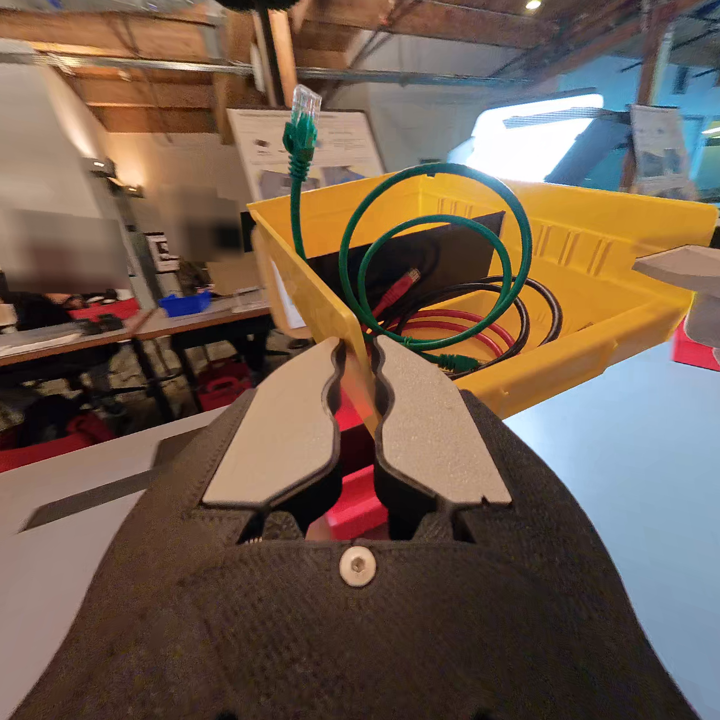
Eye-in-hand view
<question>The yellow bin located at x=584, y=241 and the black divider located at x=448, y=249: which one is nearer to the camera?
A: the yellow bin
B: the black divider</question>
<answer>A: the yellow bin</answer>
<question>Given pixel x=173, y=311 and pixel x=700, y=643, return the one closer to the camera.
A: pixel x=173, y=311
B: pixel x=700, y=643</question>
<answer>B: pixel x=700, y=643</answer>
<question>Check whether the distance from the camera to pixel x=37, y=143 is below 2 m.
A: Yes
B: No</question>
<answer>B: No</answer>
<question>depth of pixel x=226, y=332
A: 1.69 m
B: 0.83 m</question>
<answer>A: 1.69 m</answer>
<question>Tell me how far into the scene pixel x=71, y=72 sits, measured from the camera.
A: 9.18 m
B: 6.03 m
C: 2.60 m
D: 3.96 m</question>
<answer>D: 3.96 m</answer>
<question>From this vantage point, how far off is pixel x=17, y=447?
A: 0.36 m
B: 0.76 m
C: 1.59 m
D: 3.32 m</question>
<answer>C: 1.59 m</answer>
